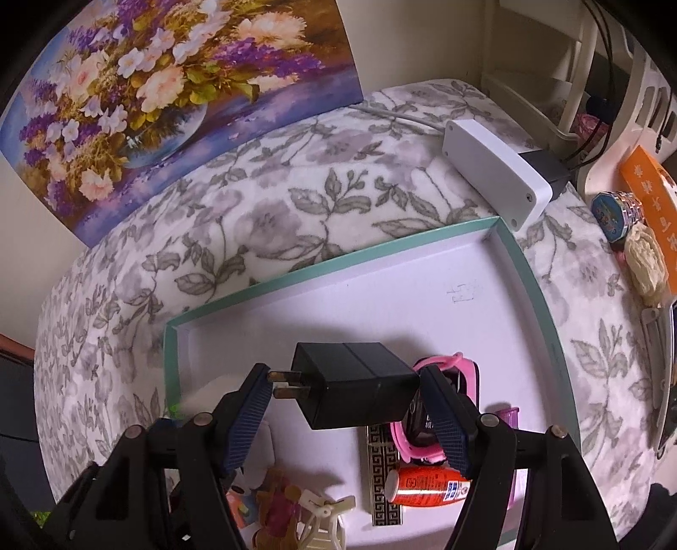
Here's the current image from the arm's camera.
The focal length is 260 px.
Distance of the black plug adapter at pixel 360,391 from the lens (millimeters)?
The camera is 104 millimeters from the black plug adapter at pixel 360,391.
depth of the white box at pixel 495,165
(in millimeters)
The camera is 167 millimeters from the white box at pixel 495,165.
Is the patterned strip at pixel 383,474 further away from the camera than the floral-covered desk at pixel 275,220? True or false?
false
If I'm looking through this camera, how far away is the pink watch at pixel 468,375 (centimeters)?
Its depth is about 13.2 centimeters.
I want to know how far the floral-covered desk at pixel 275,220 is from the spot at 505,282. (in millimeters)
Looks like 210 millimeters.
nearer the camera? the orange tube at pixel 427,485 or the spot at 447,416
That would be the spot at 447,416.
